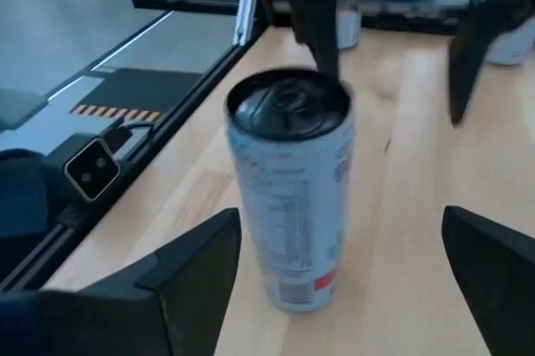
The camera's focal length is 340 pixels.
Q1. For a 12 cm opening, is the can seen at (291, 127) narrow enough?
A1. Yes

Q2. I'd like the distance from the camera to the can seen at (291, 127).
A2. 14 cm

